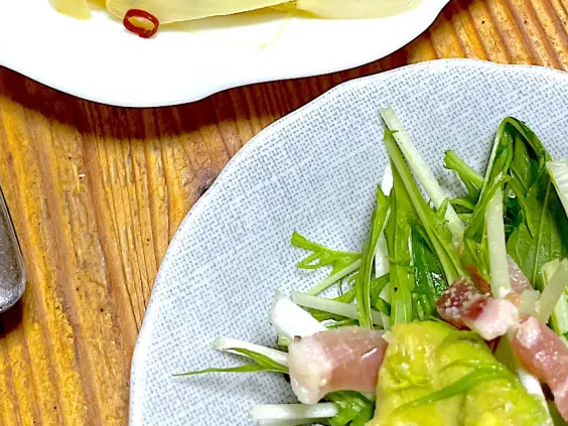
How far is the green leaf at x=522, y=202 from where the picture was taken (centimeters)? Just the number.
33.0
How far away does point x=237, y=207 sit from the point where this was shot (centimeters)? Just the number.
32.4
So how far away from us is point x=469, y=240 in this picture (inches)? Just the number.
12.8
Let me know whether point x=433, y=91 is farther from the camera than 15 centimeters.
Yep.
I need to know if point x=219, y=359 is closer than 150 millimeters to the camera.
Nope.
